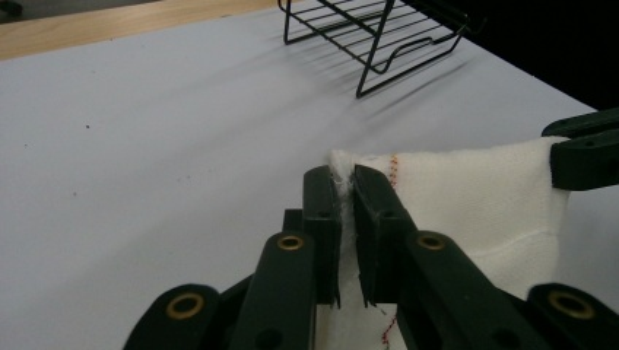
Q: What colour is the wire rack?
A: black
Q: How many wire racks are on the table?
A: one wire rack
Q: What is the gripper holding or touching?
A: The gripper is holding the edge of a white cloth.
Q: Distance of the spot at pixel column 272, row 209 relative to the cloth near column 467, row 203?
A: 12.3cm
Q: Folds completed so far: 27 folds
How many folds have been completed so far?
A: 27 folds have been completed so far.
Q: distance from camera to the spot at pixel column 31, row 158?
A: 19.7cm
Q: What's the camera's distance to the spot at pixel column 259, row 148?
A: 23.9cm
